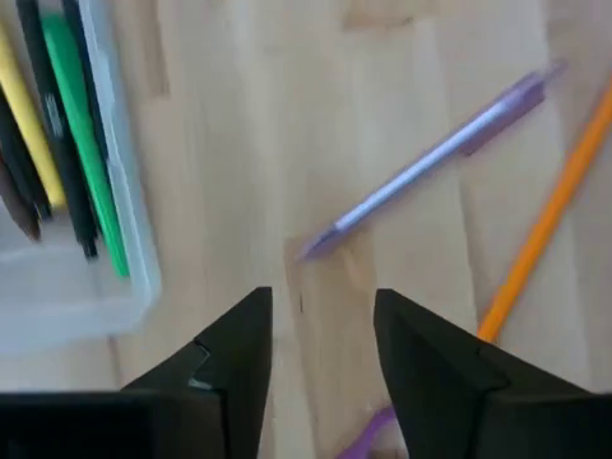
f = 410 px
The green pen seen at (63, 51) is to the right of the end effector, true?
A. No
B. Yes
A.
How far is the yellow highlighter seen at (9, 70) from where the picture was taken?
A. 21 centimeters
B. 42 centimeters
A.
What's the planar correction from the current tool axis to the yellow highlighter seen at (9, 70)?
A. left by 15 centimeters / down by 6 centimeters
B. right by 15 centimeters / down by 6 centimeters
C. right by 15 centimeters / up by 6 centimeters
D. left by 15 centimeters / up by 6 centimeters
D.
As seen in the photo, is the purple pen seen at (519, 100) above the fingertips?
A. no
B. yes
B.
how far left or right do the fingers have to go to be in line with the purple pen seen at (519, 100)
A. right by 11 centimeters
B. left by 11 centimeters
A.
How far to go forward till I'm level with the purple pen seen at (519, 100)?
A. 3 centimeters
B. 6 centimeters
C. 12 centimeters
C.
